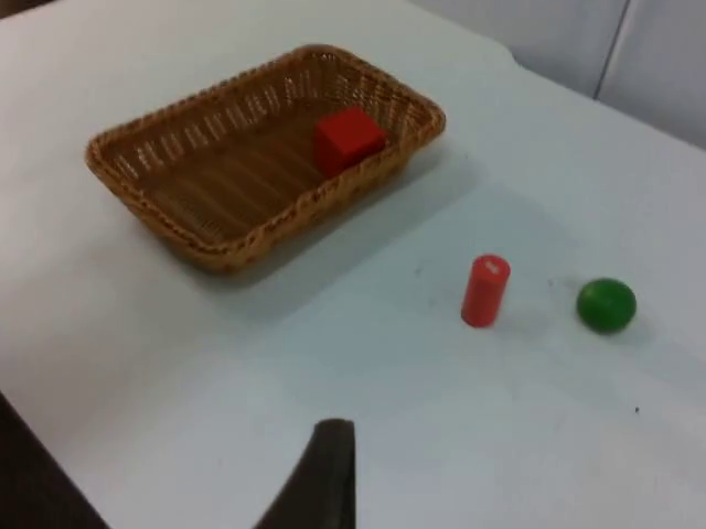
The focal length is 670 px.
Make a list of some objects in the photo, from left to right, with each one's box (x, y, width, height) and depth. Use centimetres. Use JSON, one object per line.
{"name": "brown wicker basket", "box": [86, 45, 360, 227], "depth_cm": 63.9}
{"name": "red cube", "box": [313, 107, 73, 72], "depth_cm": 59.8}
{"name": "red cylinder", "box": [461, 255, 50, 72], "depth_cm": 49.9}
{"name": "green ball", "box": [577, 278, 60, 56], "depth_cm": 51.9}

